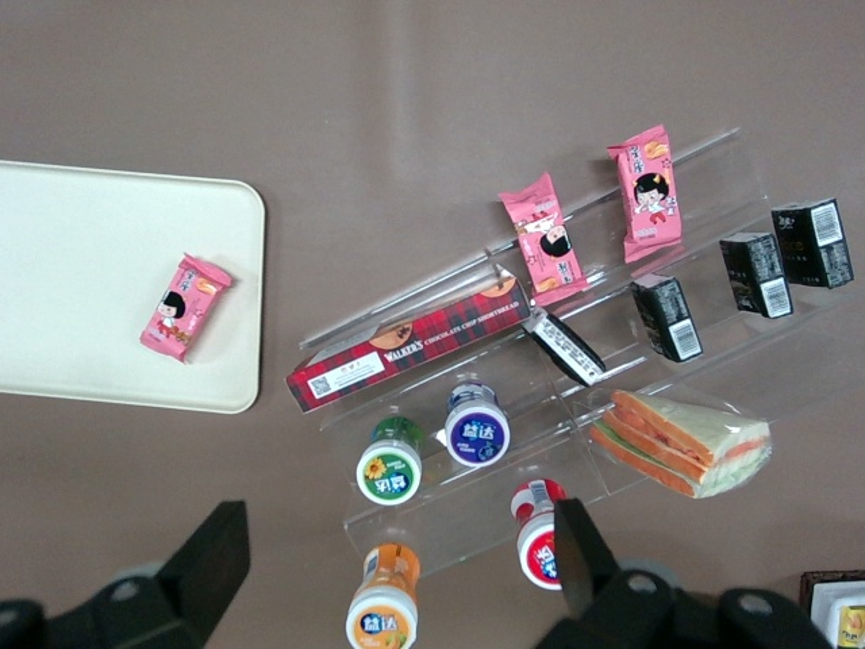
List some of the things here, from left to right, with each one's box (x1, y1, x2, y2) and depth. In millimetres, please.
- white tray: [0, 161, 265, 414]; 590 mm
- pink snack packet: [139, 254, 232, 361]; 563 mm
- red plaid cookie box: [287, 274, 530, 412]; 494 mm
- clear plastic display rack: [301, 130, 865, 575]; 598 mm
- orange capped bottle: [346, 544, 420, 649]; 398 mm
- pink snack packet: [499, 173, 588, 306]; 510 mm
- wrapped sandwich: [591, 391, 772, 498]; 359 mm
- pink snack packet: [608, 126, 681, 262]; 501 mm
- small black box: [630, 273, 703, 362]; 444 mm
- small black box: [719, 233, 793, 318]; 439 mm
- small black box: [772, 199, 854, 288]; 435 mm

